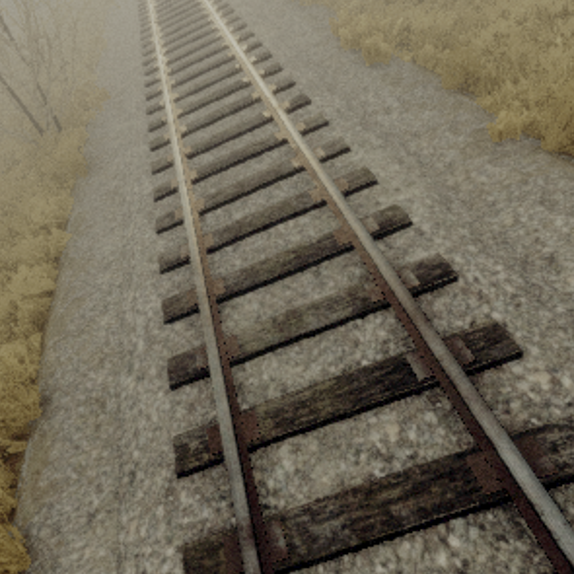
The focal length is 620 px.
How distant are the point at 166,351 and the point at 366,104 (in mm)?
4997

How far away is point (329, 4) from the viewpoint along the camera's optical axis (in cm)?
1473

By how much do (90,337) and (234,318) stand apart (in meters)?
1.87

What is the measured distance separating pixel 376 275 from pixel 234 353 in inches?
53.7

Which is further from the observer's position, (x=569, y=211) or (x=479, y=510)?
(x=569, y=211)

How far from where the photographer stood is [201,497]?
165 inches

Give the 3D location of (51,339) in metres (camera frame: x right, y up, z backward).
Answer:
(-2.80, -0.62, -7.00)

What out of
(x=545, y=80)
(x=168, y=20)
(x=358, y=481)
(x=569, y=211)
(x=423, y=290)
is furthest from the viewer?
(x=168, y=20)

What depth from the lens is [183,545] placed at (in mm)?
3832

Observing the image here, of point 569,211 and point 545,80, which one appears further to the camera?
point 545,80

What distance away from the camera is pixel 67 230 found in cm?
977

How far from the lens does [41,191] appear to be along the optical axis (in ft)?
37.4

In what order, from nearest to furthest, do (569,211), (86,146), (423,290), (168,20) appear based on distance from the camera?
(423,290) < (569,211) < (86,146) < (168,20)

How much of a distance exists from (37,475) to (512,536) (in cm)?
382

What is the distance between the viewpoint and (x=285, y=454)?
4293 millimetres

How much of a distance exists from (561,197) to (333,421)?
120 inches

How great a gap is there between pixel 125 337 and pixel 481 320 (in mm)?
3424

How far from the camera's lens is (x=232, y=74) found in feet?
38.7

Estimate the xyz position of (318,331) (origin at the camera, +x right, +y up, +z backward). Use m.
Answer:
(0.22, -0.39, -5.20)

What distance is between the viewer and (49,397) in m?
6.03

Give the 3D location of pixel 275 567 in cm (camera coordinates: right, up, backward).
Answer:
(-8, -165, -355)

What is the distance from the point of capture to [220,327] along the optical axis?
220 inches

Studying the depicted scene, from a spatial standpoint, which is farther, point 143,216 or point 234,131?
point 234,131
